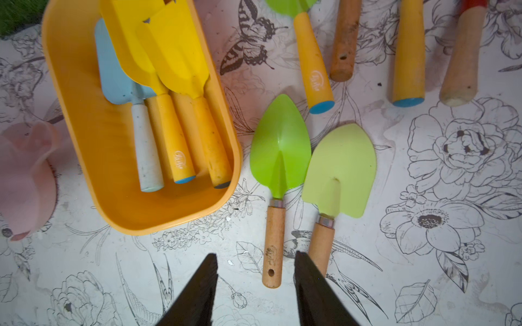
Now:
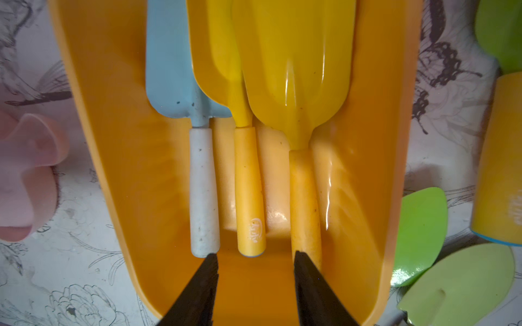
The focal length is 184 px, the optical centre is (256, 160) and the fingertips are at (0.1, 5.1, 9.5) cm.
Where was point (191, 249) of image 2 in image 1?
[140, 186]
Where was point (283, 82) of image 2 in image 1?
[178, 64]
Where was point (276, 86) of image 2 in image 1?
[176, 67]
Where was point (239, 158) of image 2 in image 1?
[161, 115]
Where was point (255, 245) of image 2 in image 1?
[182, 171]
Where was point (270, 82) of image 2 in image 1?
[171, 66]
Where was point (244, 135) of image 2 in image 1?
[161, 98]
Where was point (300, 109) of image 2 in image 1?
[193, 77]
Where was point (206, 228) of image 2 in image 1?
[147, 167]
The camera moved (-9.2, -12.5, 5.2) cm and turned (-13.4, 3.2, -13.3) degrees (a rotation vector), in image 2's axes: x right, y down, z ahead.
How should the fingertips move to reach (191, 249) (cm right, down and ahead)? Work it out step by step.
In image 1: (140, 186)
Lens distortion: small
With the camera's turn undone = (140, 186) rotated by (13.4, -3.2, 13.3) degrees = (126, 113)
Parallax in y = 113 - 249 = -136 px
Pixels from centre = 113 - 160 = -47 px
Depth = (focal length · move down - pixels from centre · move ahead) / parallax = (184 · (-12.5) - (-47) · 5.2) / (-136) = (-2300 - (-244.4)) / (-136) = -2055.6 / (-136) = 15.1 cm
Right of the camera ≈ -5.3 cm
Down from the camera ≈ 6.9 cm
From the fingertips = (right, down, depth) - fingertips = (-5.3, 6.9, 15.1) - (0.1, 5.1, 9.5) = (-5.4, 1.8, 5.6) cm
If I closed now, would that point be between the fingertips? no
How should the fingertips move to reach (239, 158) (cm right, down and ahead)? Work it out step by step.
In image 1: (161, 115)
Lens distortion: small
With the camera's turn undone = (161, 115) rotated by (13.4, -3.2, 13.3) degrees = (157, 38)
Parallax in y = 38 - 158 = -120 px
Pixels from centre = 38 - 160 = -122 px
Depth = (focal length · move down - pixels from centre · move ahead) / parallax = (184 · (-12.5) - (-122) · 5.2) / (-120) = (-2300 - (-634.4)) / (-120) = -1665.6 / (-120) = 13.9 cm
Right of the camera = (x - centre x) · depth / focal length = (239 - 256) · 13.9 / 184 = -1.3 cm
Down from the camera = (y - centre y) · depth / focal length = (158 - 160) · 13.9 / 184 = -0.2 cm
From the fingertips = (right, down, depth) - fingertips = (-1.3, -0.2, 13.9) - (0.1, 5.1, 9.5) = (-1.4, -5.3, 4.4) cm
If I closed now, would that point be between the fingertips? no
